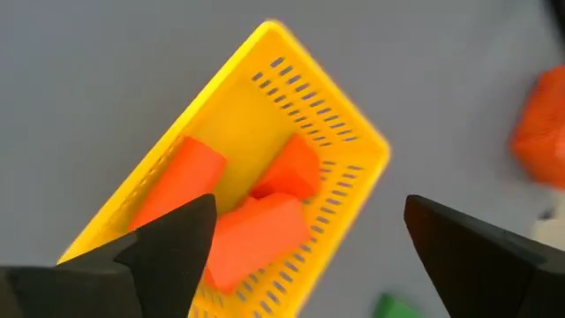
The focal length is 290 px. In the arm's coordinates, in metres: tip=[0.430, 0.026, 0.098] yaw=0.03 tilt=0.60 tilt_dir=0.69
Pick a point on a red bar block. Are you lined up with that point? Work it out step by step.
Red bar block: pixel (189, 177)
Where the gripper would land if it went straight down: (230, 190)
Error right in the picture ≈ -0.032 m
Error up in the picture ≈ 0.010 m
Picture right, in the arm's axes = (cos(yaw), sin(yaw)) = (cos(0.03), sin(0.03)) = (1.000, 0.030)
Picture up, in the arm's axes = (-sin(yaw), cos(yaw)) = (-0.030, 1.000)
Move = error right * picture right + error up * picture up = -0.032 * (1.000, 0.030) + 0.010 * (-0.030, 1.000) = (-0.032, 0.009) m
New position = tip + move = (0.430, 0.026) + (-0.032, 0.009) = (0.398, 0.035) m
Distance to move = sqrt((-0.032)^2 + 0.009^2) = 0.033 m
Lined up (within 0.02 m)? 0.033 >= 0.02, so no
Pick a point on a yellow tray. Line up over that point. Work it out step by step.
Yellow tray: pixel (271, 97)
Where the gripper would land if it went straight down: (230, 190)
Error right in the picture ≈ 0.026 m
Error up in the picture ≈ 0.064 m
Picture right, in the arm's axes = (cos(yaw), sin(yaw)) = (cos(0.03), sin(0.03)) = (1.000, 0.030)
Picture up, in the arm's axes = (-sin(yaw), cos(yaw)) = (-0.030, 1.000)
Move = error right * picture right + error up * picture up = 0.026 * (1.000, 0.030) + 0.064 * (-0.030, 1.000) = (0.024, 0.065) m
New position = tip + move = (0.430, 0.026) + (0.024, 0.065) = (0.454, 0.091) m
Distance to move = sqrt(0.024^2 + 0.065^2) = 0.069 m
Already lined up (within 0.02 m)? 0.069 >= 0.02, so no
